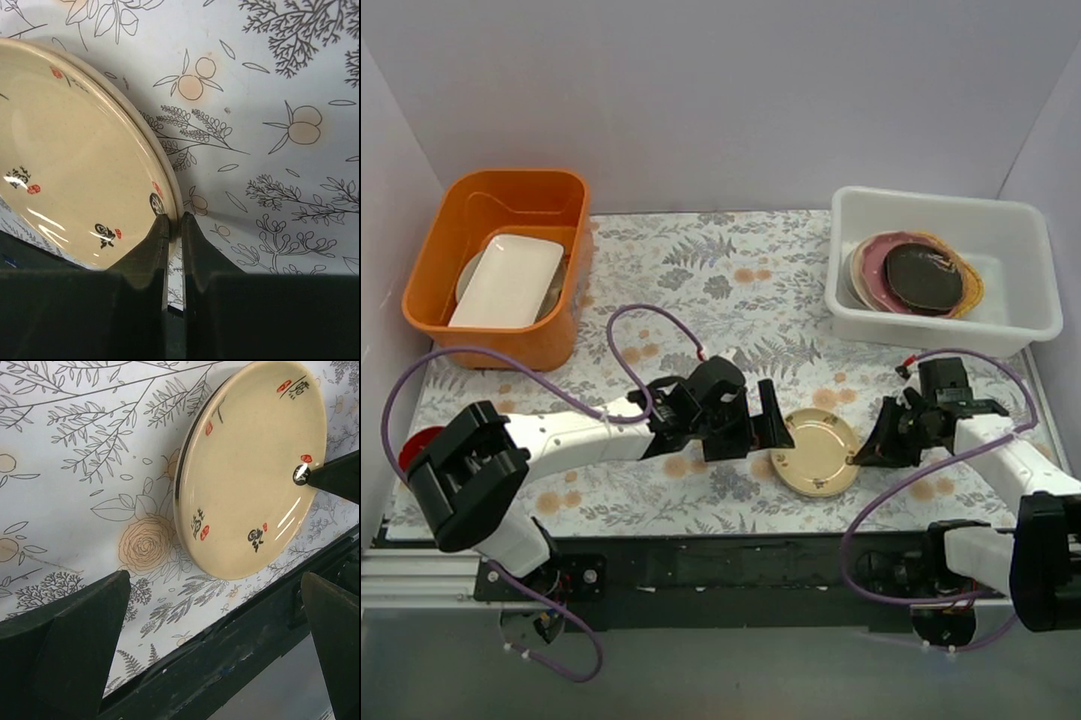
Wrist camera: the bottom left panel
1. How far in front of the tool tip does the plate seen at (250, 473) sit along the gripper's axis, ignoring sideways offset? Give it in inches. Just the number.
3.9
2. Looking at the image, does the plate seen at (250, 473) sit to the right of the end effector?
Yes
